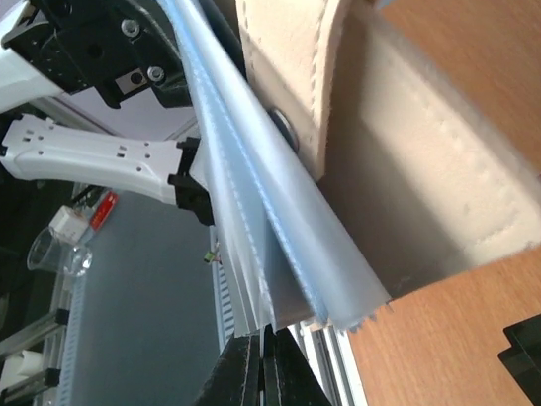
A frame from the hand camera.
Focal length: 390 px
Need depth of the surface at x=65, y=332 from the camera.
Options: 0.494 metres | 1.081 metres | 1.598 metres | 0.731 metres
0.731 metres
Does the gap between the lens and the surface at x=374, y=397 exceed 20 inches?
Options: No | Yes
No
